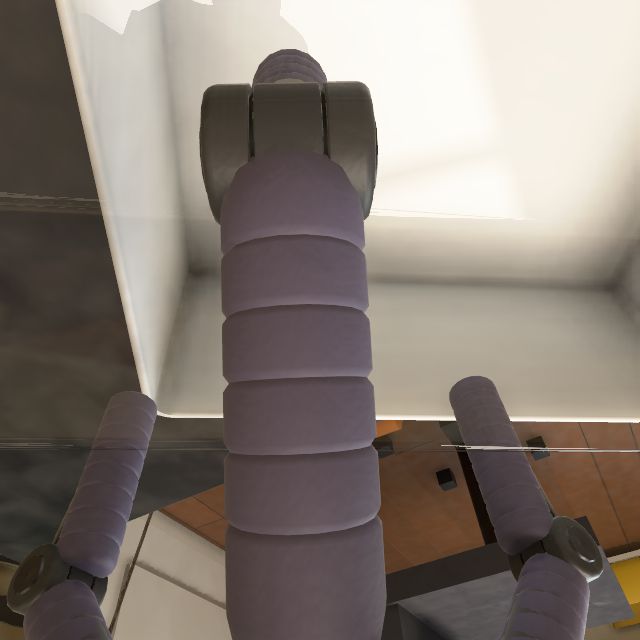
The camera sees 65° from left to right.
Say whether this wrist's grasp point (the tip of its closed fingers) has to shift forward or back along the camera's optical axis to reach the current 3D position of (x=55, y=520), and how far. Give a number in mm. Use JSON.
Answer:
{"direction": "forward", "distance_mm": 256}

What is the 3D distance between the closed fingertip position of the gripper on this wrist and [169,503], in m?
0.305

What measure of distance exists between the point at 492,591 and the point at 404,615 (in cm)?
19.6

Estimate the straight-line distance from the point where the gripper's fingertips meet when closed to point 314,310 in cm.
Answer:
9.1

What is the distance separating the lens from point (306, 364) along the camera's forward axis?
4.0cm

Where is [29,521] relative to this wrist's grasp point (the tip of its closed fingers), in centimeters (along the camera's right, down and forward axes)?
(-21.8, 15.4, 25.5)

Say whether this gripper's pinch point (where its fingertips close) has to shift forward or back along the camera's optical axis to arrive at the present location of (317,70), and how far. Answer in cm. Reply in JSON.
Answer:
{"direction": "back", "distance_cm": 4.9}

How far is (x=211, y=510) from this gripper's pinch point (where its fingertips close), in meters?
1.878

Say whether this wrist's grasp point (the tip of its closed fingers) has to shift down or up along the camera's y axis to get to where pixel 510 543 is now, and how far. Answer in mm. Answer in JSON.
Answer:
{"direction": "down", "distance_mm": 51}

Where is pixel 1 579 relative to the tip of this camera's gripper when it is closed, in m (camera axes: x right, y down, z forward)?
(-0.437, 0.360, 0.569)

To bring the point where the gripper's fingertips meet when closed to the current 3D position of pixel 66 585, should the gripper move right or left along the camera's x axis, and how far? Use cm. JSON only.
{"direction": "left", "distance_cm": 4.8}

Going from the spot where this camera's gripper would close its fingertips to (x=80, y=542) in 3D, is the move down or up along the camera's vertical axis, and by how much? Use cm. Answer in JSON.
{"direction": "down", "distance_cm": 4.9}

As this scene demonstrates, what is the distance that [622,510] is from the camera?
1989mm

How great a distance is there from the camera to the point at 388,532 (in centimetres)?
201.0

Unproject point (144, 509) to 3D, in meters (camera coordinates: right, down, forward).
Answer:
(-0.134, 0.144, 0.385)

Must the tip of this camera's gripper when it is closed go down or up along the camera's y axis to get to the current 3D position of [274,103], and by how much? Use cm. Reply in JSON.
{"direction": "up", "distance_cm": 2.0}

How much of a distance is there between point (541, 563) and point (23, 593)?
110 millimetres

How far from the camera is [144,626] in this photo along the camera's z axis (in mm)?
1540

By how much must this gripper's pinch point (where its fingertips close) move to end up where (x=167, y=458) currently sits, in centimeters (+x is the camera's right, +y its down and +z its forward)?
(-9.9, 9.4, 21.2)
